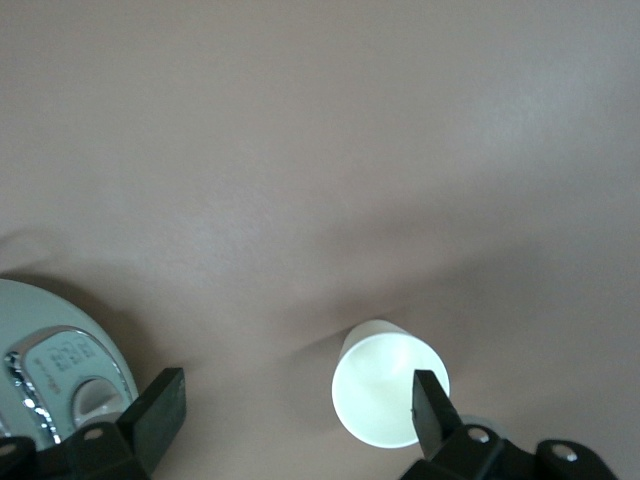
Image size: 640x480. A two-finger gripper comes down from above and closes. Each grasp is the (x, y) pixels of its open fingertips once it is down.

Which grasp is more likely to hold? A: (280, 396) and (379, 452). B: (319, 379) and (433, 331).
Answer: B

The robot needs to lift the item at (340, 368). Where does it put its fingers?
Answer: [[325, 397], [444, 352]]

